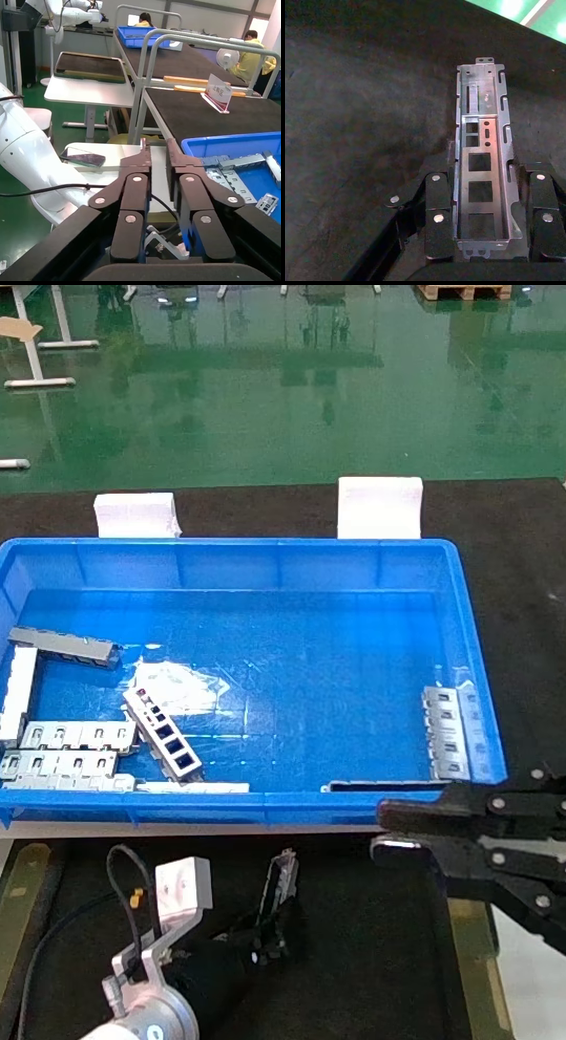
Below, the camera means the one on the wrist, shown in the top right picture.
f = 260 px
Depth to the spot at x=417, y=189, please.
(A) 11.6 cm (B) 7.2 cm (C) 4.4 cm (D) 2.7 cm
(A) 11.6 cm
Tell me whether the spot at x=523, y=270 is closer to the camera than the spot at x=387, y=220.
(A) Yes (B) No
(A) Yes
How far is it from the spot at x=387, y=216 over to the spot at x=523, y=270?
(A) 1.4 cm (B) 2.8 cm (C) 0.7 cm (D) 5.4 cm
(D) 5.4 cm
